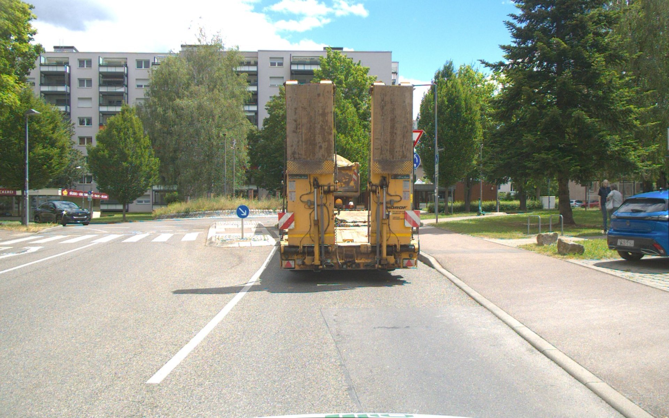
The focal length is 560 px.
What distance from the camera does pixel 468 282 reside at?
1008cm

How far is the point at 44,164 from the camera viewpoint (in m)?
29.7

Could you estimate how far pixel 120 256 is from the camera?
14.8 metres

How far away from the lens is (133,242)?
63.5 feet

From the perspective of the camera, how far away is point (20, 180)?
29.4 m

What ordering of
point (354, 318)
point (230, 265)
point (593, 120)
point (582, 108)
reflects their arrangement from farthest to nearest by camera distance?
1. point (582, 108)
2. point (593, 120)
3. point (230, 265)
4. point (354, 318)

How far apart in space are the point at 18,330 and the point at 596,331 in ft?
21.6

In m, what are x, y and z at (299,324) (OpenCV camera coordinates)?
(-0.50, 1.40, 6.97)

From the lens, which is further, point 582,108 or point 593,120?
point 582,108

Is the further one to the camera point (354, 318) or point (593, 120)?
point (593, 120)

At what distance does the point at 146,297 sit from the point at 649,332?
22.5 feet

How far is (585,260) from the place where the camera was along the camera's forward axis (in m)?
12.2

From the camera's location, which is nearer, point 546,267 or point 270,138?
point 546,267

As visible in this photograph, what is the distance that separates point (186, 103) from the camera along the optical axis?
6104 cm

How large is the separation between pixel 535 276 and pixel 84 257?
430 inches

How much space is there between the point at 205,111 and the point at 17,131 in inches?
1402

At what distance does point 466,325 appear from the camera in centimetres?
686

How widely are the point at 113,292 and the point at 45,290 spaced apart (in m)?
1.11

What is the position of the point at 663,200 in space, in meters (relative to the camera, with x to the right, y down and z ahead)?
(6.27, -0.09, 10.91)

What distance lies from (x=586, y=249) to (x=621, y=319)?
22.3ft

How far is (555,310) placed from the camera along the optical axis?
750 cm

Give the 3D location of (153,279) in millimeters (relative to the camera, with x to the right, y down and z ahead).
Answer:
(-3531, 1333, 10665)

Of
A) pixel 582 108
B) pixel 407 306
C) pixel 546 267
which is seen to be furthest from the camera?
pixel 582 108
